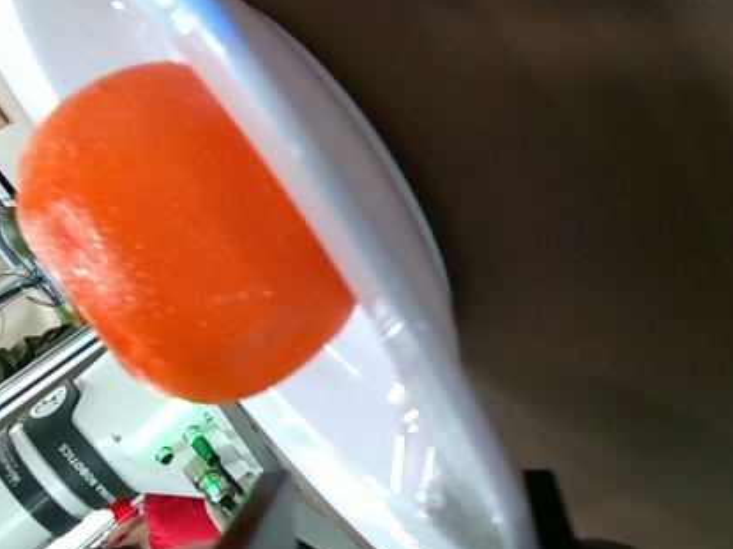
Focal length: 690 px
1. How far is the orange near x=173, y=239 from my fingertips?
approx. 9 centimetres
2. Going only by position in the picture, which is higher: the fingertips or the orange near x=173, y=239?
the orange near x=173, y=239
